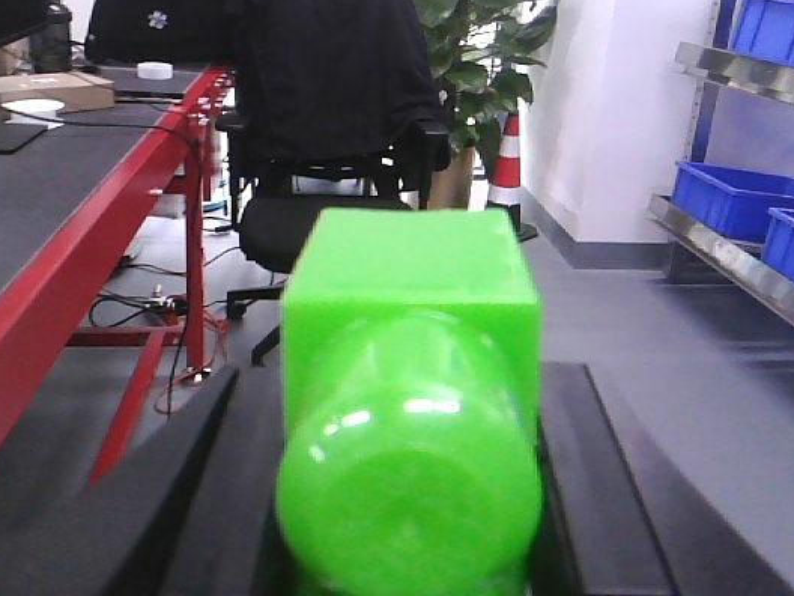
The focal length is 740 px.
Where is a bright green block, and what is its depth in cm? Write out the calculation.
Pixel: (408, 324)
Edge pixels: (284, 402), (539, 402)
Size in pixels = 539 − 284 = 255 px
Actual size ≈ 3.1 cm
Depth = focal length × actual size ÷ size in pixels = 740 × 3.1 ÷ 255 = 9.0 cm
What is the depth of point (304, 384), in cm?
8.6
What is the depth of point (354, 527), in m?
0.077
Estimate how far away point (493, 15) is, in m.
2.768
